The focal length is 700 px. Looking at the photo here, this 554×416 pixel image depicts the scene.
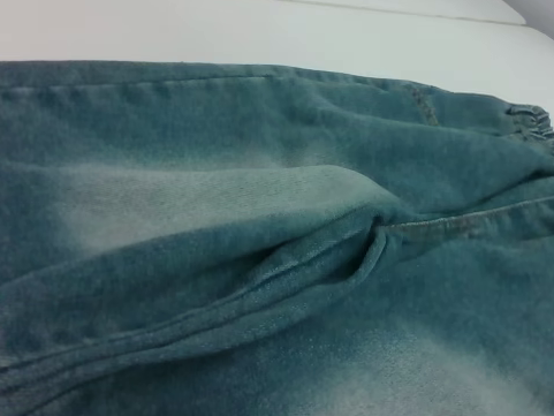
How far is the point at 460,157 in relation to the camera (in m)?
0.430

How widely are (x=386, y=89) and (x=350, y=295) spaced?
21.9 centimetres

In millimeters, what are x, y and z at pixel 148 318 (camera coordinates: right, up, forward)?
(-46, -39, 251)

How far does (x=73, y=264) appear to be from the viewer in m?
0.225

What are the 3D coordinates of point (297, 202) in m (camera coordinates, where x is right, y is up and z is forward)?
(0.010, 0.003, 0.333)

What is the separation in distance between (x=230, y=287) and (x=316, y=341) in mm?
42

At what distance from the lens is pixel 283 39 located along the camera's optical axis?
52.0 cm

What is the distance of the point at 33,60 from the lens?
366 mm

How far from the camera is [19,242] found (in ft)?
0.886

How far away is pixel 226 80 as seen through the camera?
1.371 ft

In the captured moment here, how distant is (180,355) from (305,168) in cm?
15.2

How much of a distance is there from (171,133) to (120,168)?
0.152 feet

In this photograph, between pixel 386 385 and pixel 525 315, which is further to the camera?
pixel 525 315

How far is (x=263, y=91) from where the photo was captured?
0.427 m

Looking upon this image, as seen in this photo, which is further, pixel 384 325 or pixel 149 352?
pixel 384 325

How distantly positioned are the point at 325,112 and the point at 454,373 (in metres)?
0.181

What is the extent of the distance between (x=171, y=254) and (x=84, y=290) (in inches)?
1.59

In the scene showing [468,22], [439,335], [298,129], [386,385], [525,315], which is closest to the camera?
[386,385]

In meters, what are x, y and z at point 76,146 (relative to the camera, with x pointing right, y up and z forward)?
(-0.092, 0.028, 0.326)

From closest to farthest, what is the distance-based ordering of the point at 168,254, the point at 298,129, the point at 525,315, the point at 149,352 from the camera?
the point at 149,352, the point at 168,254, the point at 525,315, the point at 298,129

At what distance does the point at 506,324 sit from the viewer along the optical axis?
357 millimetres

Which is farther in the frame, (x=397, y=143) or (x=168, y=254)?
(x=397, y=143)

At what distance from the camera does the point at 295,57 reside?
1.660 ft
